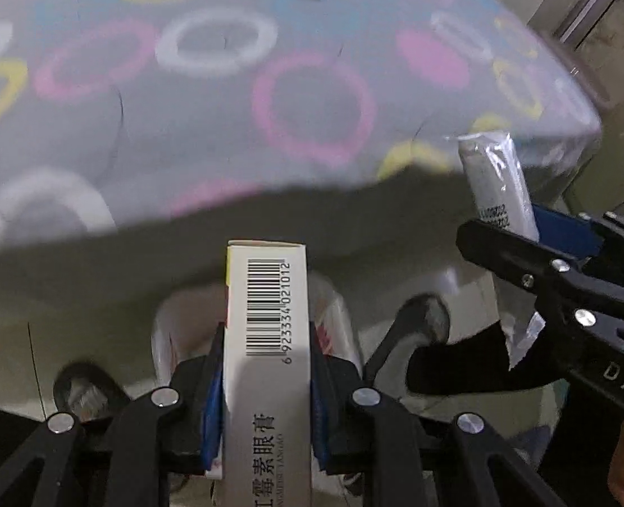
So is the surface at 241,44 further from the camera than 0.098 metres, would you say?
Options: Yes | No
Yes
